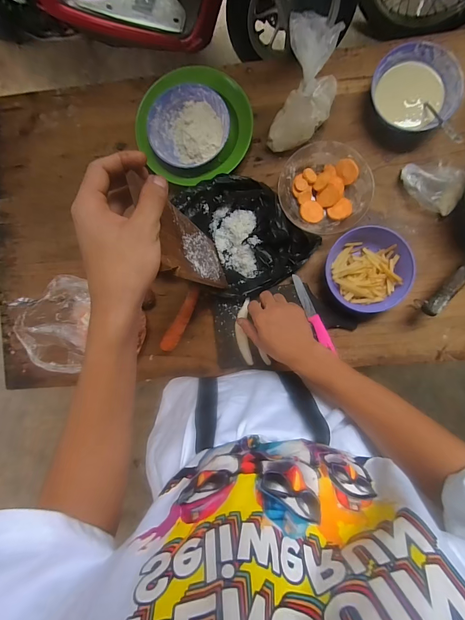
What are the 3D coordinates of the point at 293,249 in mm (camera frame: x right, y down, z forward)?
(118, -117, 588)

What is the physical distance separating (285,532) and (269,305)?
0.335m

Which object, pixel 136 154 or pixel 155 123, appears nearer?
pixel 136 154

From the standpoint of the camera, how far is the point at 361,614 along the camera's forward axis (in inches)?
5.90

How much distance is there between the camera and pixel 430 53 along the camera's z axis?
567 mm

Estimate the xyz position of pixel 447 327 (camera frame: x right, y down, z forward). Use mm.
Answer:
(417, 34, 591)

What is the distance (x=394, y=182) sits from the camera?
0.593 metres

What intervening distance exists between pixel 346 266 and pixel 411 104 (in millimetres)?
336

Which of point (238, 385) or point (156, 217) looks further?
point (238, 385)

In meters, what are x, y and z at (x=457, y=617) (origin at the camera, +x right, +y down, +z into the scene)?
(0.105, 0.143, 0.142)

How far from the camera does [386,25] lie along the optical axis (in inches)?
62.31

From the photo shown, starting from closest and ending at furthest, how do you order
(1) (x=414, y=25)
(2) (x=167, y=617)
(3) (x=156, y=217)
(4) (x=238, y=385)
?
(2) (x=167, y=617), (3) (x=156, y=217), (4) (x=238, y=385), (1) (x=414, y=25)

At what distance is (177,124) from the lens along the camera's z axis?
0.624m

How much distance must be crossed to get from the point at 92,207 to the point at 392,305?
50.0 centimetres

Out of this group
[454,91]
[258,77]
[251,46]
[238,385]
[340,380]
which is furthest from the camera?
[251,46]

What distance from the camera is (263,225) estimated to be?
1.844 feet

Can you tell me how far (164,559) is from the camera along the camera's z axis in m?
0.189

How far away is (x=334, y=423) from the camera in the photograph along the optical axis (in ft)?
1.279

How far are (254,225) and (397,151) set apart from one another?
1.034ft

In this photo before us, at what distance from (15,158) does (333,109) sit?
65.9 cm

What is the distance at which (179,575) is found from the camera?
6.82 inches

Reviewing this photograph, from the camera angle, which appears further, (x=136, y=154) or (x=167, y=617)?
(x=136, y=154)

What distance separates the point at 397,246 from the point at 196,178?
1.316 feet
